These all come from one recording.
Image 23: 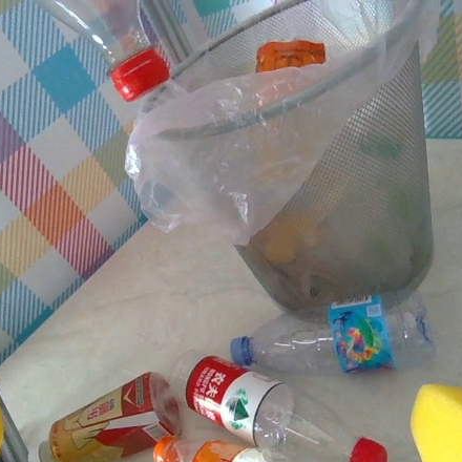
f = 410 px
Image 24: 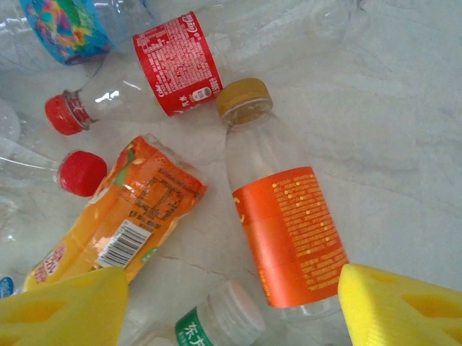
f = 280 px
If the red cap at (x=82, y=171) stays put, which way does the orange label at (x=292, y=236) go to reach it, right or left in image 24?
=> Left.
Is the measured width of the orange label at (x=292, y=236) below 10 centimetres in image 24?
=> Yep.
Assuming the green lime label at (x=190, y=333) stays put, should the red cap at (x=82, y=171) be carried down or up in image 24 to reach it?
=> Down.
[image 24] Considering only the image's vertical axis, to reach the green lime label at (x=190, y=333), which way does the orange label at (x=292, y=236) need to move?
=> Down.
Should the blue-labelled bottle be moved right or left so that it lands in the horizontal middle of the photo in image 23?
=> Left.
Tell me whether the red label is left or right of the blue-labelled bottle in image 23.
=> Left.
